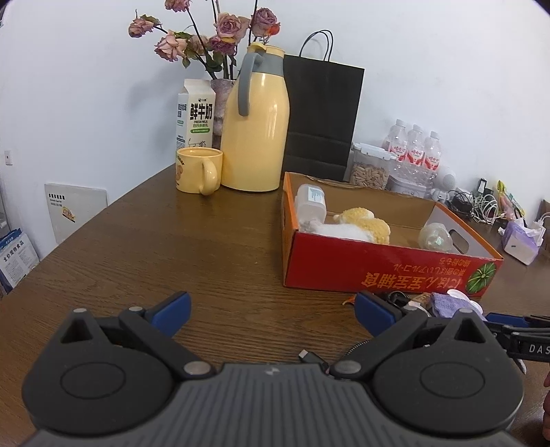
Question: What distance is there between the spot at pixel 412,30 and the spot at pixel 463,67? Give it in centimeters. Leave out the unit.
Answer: 21.9

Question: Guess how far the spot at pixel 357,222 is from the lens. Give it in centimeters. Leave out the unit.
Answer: 33.5

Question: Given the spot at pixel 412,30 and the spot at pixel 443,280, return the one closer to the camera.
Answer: spot at pixel 443,280

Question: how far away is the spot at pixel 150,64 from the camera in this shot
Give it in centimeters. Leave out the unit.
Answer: 63.0

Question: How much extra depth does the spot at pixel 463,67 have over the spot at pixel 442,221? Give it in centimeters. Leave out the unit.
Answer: 11.5

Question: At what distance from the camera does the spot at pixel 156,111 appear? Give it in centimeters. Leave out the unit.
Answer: 70.3

